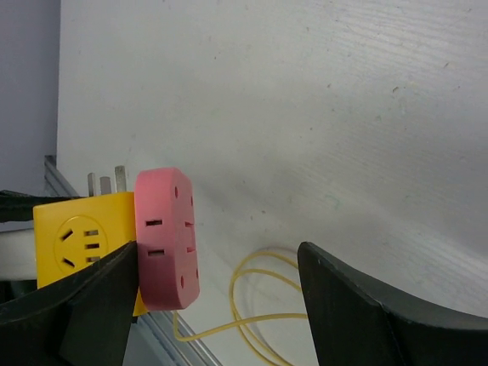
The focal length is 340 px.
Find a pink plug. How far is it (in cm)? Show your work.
Pixel: (163, 199)
Opposite edges: (160, 169), (171, 309)
Span in the image = √((171 − 160)² + (309 − 169)²) = 140 px
Actual span ≈ 6.2 cm
Distance from the camera = focal length × actual span ÷ span in the image = 340 × 6.2 ÷ 140 = 15.1 cm
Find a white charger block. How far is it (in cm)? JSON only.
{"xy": [3, 255], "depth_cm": 17.5}
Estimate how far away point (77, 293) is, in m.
0.09
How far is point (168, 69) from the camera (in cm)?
34.9
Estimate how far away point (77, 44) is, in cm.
49.7
